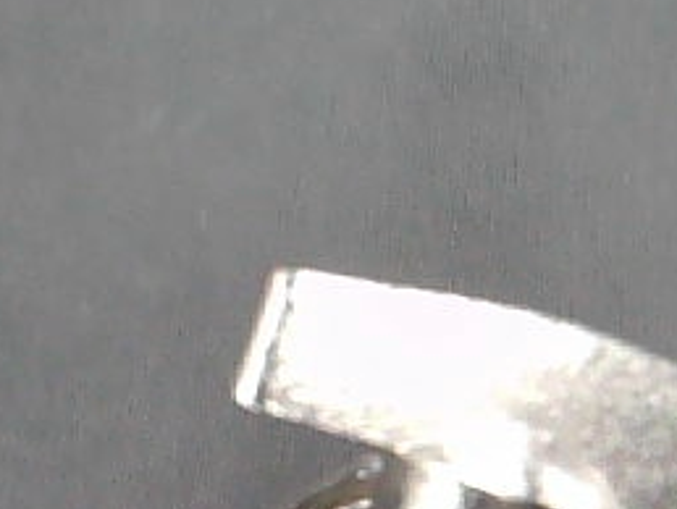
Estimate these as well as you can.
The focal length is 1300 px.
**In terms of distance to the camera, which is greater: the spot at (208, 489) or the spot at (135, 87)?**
The spot at (135, 87).

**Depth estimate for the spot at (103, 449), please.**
About 19 inches.

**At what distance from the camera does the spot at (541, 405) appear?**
About 4 inches.

